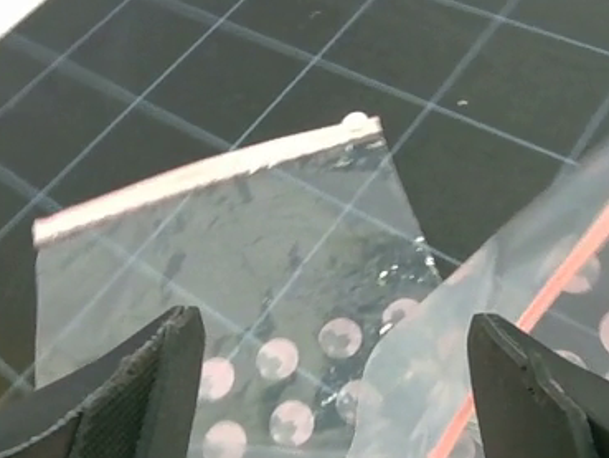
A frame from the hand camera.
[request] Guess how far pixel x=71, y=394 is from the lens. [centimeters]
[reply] 9.7 centimeters
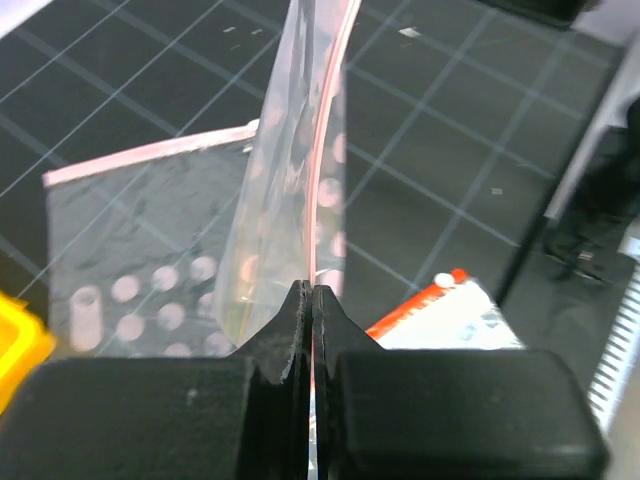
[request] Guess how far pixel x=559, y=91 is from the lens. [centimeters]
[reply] 50.5 centimeters
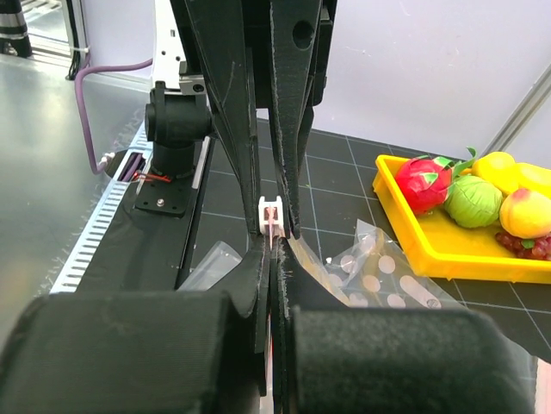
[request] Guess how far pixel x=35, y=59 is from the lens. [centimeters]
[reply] 71.3 centimeters
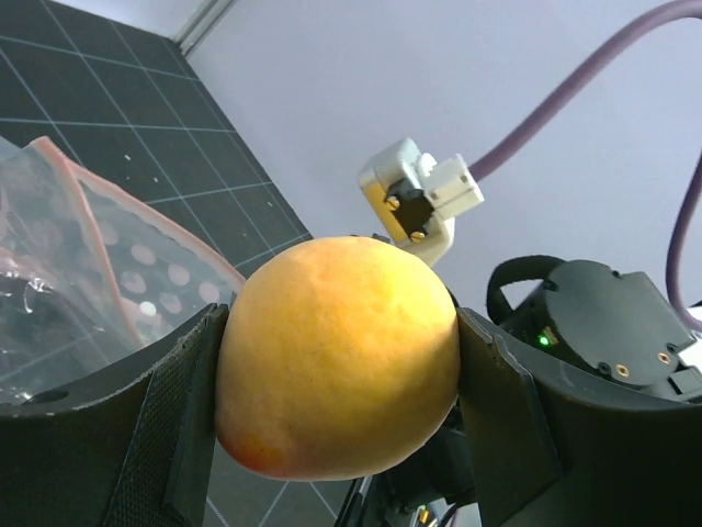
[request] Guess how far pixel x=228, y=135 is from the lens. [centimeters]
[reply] 71.7 centimeters
